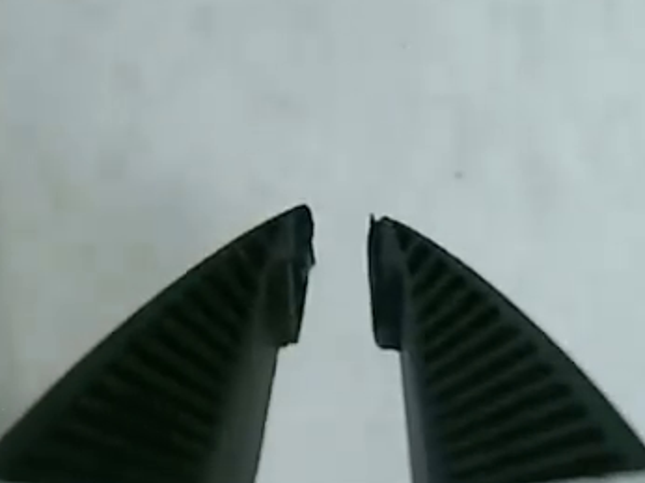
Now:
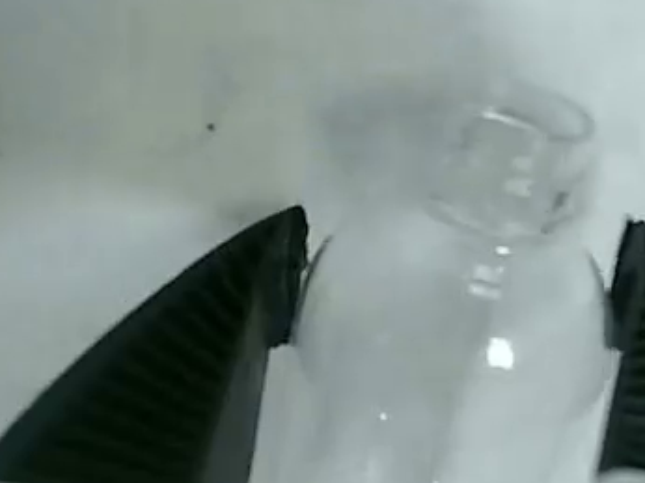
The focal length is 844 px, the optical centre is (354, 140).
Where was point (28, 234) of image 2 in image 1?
[339, 245]
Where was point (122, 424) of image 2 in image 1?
on the gripper
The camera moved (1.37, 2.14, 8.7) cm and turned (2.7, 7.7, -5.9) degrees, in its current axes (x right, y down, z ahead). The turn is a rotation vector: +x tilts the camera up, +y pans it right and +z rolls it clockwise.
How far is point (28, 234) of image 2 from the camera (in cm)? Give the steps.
In image 1: (339, 245)
Lens distortion: small
With the camera's turn undone = (339, 245) rotated by (-2.7, -7.7, 5.9) degrees = (211, 279)
Parallax in x = 211 − 28 = 183 px
Pixels from centre = 211 − 354 = -143 px
Depth = (focal length × move right − pixels from centre × move ahead) ÷ parallax = (844 × 1.37 − (-143) × 8.7) ÷ 183 = (1156.28 − (-1244.1)) ÷ 183 = 2400.38 ÷ 183 = 13.1 cm
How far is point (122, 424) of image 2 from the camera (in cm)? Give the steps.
In image 1: it moves with the camera, so can't triangulate
Depth by eye ≈ 9.1 cm
